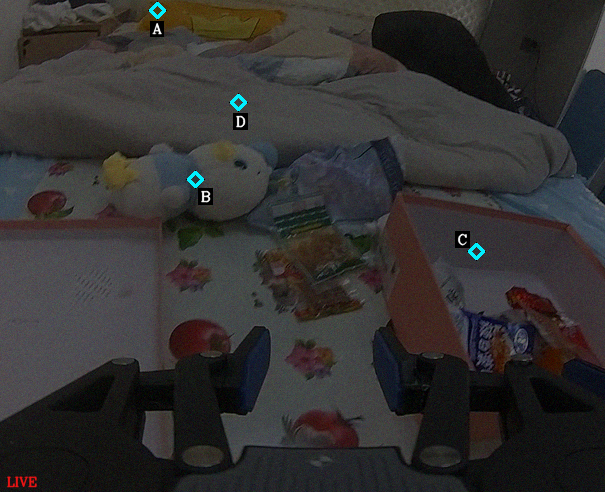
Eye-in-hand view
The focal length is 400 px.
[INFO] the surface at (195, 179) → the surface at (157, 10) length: 55 inches
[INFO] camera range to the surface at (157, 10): 57 inches
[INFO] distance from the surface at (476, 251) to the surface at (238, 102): 21 inches
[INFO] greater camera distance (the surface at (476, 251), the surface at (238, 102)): the surface at (238, 102)
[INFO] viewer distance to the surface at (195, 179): 21 inches
